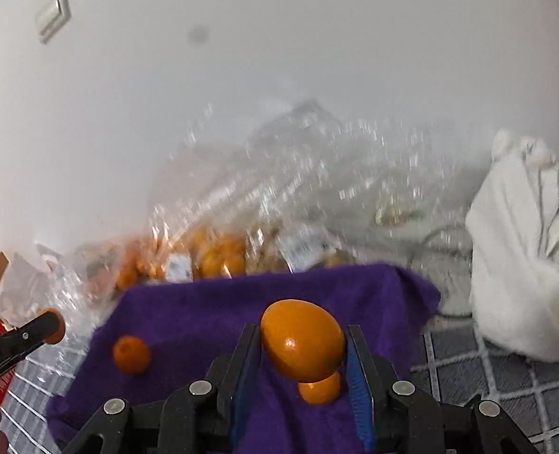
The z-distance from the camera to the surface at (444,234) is 282mm.
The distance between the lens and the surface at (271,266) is 309mm.
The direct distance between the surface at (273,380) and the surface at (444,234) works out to 233mm.
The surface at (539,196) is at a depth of 159mm.
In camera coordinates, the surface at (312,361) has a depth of 94mm.
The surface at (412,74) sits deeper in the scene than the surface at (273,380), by 90mm.
